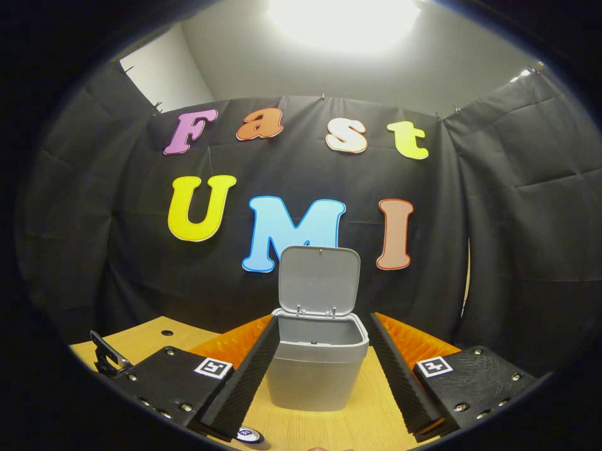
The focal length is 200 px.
Input: Planning a pinch grasp on the bin lid at (320, 270): how wide is it?
[a] 71 cm [b] 137 cm [c] 37 cm [d] 19 cm
Output: d
Input: Length of the straight line joining the white bin at (311, 374) and the bin lid at (320, 270)?
[a] 12 cm [b] 26 cm [c] 58 cm [d] 5 cm
Output: b
Input: What's the depth to the bin lid at (320, 270)?
[a] 97 cm [b] 210 cm [c] 45 cm
Output: c
